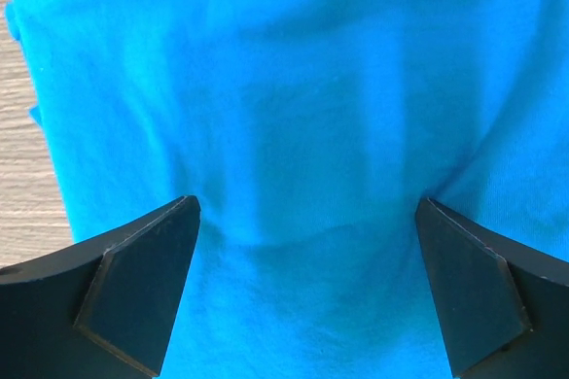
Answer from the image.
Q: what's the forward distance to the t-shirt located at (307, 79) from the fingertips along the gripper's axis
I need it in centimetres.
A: 3.6
